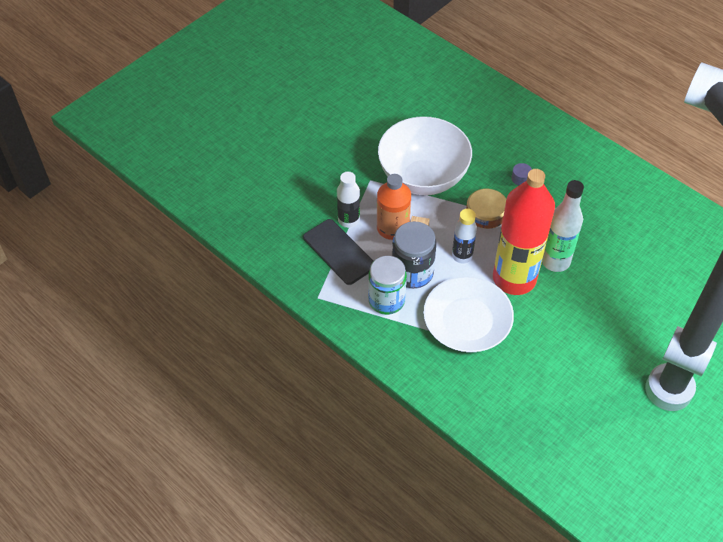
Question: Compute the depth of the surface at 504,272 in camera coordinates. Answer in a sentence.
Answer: From the viewpoint of this photo, the surface at 504,272 is 1.93 m away.

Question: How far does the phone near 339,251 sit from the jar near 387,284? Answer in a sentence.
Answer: The actual distance between the jar near 387,284 and the phone near 339,251 is close to 0.20 m.

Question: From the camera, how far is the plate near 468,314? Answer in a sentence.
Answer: The z-distance from the camera to the plate near 468,314 is 1.94 m.

